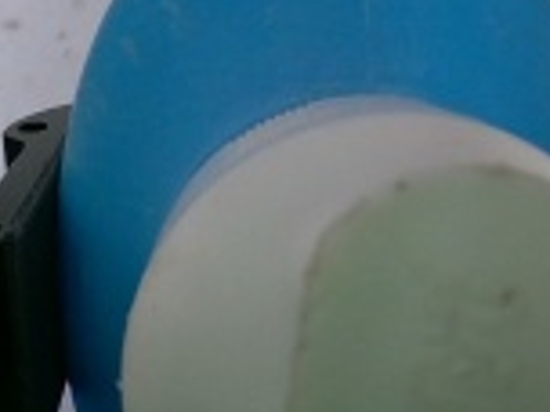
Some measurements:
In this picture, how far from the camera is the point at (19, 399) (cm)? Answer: 8.2 centimeters, roughly.
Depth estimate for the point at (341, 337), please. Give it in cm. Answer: Close to 5.9 centimeters.
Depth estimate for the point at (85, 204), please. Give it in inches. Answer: Roughly 3.4 inches.
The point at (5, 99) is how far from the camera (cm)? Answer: The depth is 34.9 centimeters.
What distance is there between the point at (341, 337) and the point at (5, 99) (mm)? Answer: Straight line: 322 millimeters.
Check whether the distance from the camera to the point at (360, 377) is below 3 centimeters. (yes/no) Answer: No.
